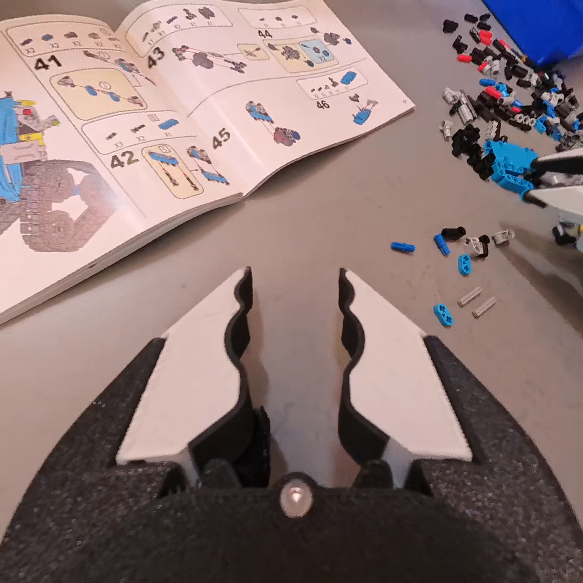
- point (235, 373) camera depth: 3.1 in
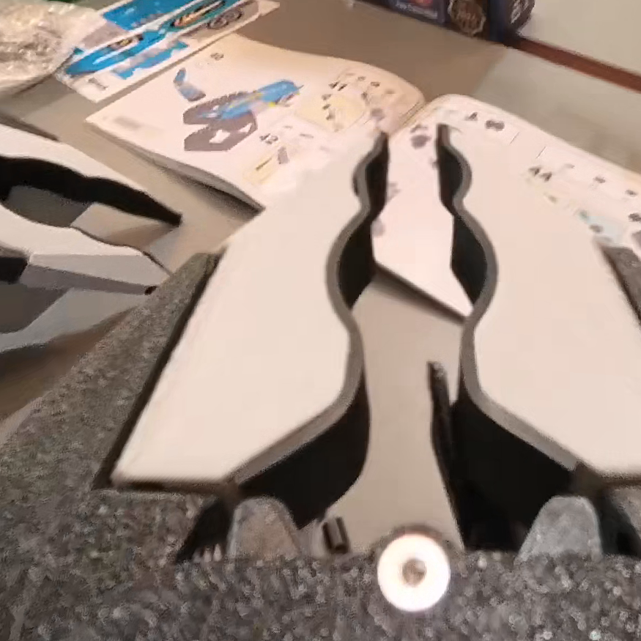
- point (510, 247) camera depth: 3.6 in
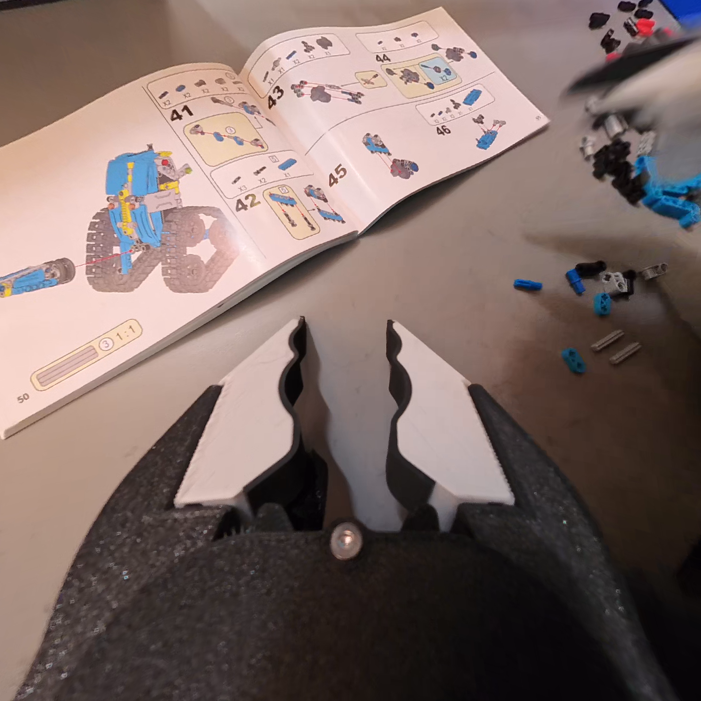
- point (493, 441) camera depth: 2.9 in
